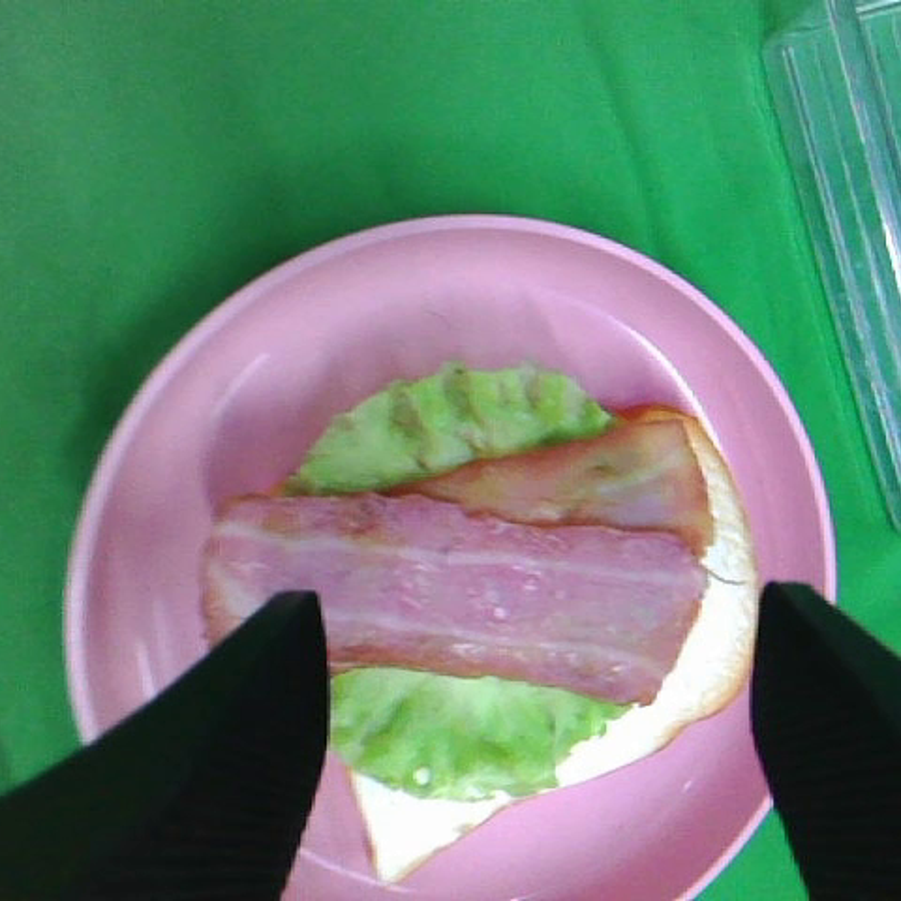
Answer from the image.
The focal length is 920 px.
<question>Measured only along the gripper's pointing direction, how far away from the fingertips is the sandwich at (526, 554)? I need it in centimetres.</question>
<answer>11.3 cm</answer>
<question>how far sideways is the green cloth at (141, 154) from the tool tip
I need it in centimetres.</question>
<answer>9.9 cm to the left</answer>
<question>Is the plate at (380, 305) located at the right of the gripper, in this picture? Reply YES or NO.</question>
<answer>NO</answer>
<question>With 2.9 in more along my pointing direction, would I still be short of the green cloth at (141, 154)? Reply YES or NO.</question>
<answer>YES</answer>
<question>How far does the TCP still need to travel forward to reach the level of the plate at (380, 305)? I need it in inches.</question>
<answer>5.6 in</answer>
